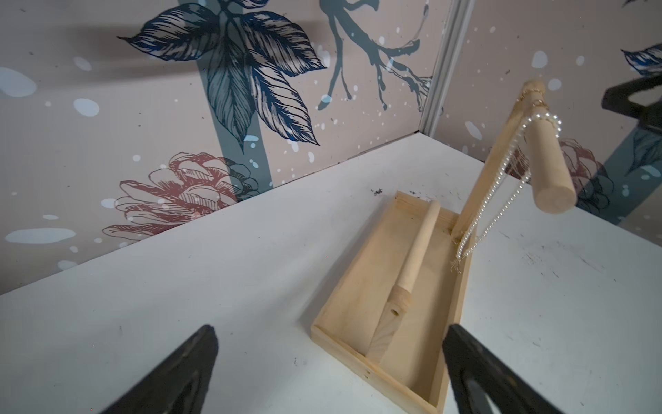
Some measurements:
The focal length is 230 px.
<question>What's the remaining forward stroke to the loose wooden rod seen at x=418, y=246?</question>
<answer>Around 117 mm to go.</answer>
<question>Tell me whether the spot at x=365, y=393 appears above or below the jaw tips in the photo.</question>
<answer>In the photo, the spot at x=365, y=393 is below the jaw tips.</answer>
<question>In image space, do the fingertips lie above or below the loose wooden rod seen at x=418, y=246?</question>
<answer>The fingertips appear below the loose wooden rod seen at x=418, y=246 in the shot.</answer>
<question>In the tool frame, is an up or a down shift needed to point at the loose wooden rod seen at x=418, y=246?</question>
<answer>The gripper should go down.</answer>
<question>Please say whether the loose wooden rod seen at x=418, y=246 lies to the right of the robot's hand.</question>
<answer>Yes.</answer>
